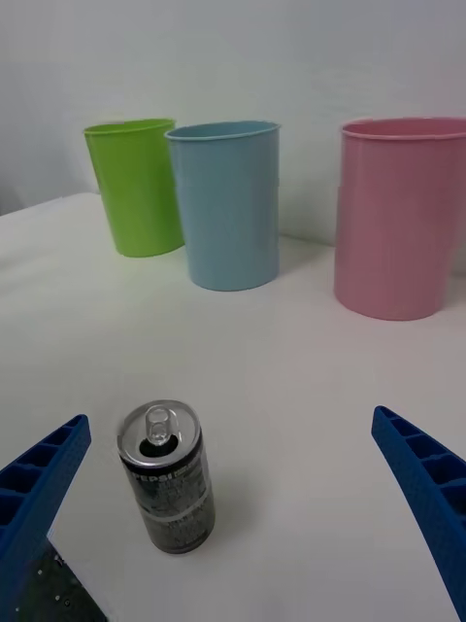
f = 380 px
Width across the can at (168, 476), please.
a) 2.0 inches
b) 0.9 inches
a
